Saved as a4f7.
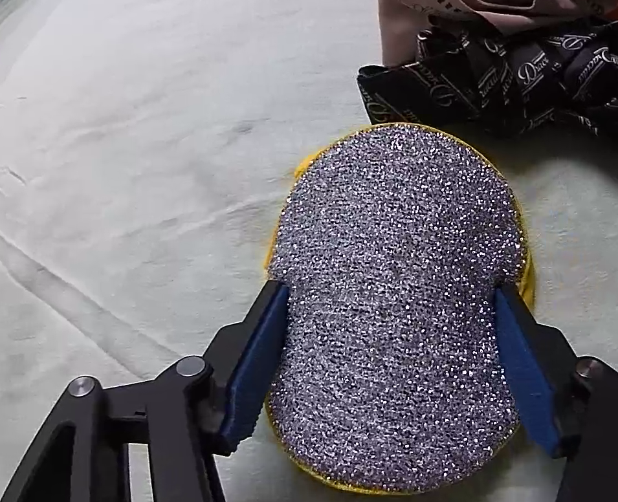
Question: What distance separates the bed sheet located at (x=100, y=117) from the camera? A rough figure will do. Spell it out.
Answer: twenty centimetres

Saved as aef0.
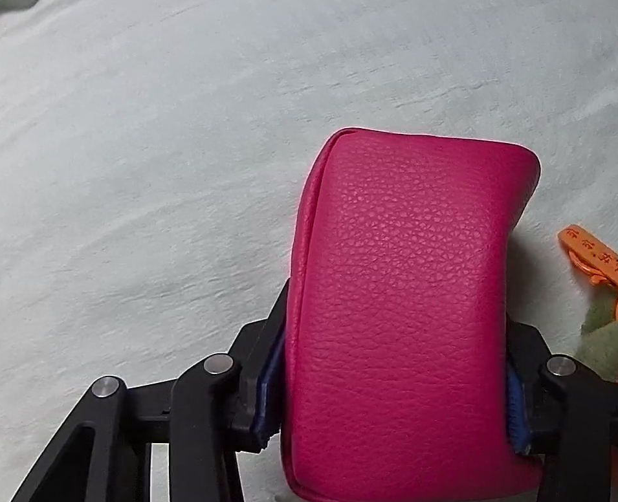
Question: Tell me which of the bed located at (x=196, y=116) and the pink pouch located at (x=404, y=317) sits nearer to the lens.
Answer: the pink pouch

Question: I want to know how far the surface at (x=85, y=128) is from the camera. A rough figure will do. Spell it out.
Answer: sixteen centimetres

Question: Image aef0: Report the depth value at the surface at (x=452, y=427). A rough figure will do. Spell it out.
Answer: seven centimetres

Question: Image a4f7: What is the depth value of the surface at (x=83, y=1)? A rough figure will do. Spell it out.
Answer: twenty-nine centimetres

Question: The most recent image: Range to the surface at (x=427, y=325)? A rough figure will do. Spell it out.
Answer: eight centimetres

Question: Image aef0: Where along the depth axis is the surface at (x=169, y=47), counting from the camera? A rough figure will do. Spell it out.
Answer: seventeen centimetres

